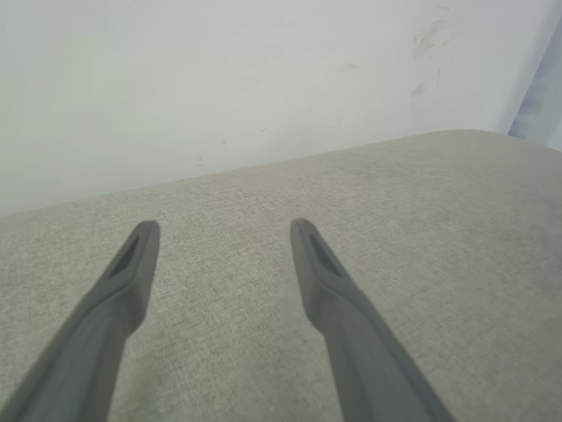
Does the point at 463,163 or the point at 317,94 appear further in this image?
the point at 317,94

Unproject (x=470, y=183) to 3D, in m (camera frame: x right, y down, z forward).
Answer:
(0.174, -0.026, 0.331)

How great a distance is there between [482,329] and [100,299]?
0.596 feet

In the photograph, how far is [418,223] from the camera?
25.7cm

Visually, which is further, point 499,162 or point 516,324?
point 499,162

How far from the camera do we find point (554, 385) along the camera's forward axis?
156 mm

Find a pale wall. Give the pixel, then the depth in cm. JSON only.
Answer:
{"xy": [111, 73], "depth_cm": 36.3}

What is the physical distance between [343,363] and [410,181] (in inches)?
11.09

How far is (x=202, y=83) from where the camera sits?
1.421ft

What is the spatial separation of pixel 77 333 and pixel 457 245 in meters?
0.238

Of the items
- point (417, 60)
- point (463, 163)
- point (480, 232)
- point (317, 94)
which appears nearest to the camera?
point (480, 232)

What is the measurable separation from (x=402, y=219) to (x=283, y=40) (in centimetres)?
33.8

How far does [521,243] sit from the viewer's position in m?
0.250

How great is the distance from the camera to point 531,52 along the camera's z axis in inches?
34.28

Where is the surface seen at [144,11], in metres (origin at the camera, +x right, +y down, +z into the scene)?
(-0.153, -0.225, 0.354)

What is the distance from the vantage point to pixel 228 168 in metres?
0.522

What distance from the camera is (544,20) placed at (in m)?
0.824

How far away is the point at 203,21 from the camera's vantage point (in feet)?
1.301
